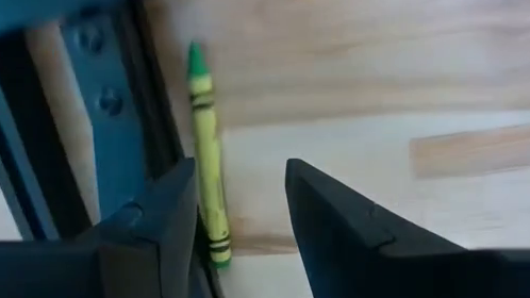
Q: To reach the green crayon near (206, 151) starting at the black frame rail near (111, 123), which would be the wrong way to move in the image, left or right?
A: left
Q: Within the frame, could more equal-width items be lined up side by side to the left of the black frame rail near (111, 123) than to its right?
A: no
